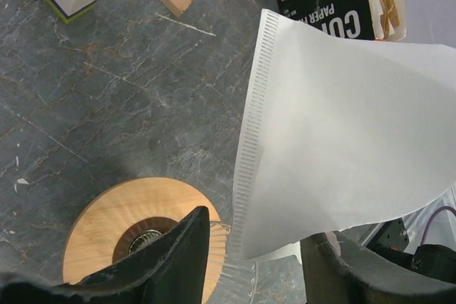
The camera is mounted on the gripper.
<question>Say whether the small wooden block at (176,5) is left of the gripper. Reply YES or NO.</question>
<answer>YES</answer>
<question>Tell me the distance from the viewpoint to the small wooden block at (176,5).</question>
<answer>roughly 0.333 meters</answer>
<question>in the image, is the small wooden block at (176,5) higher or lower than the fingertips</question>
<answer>higher</answer>
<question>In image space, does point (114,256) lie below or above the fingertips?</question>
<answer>below</answer>
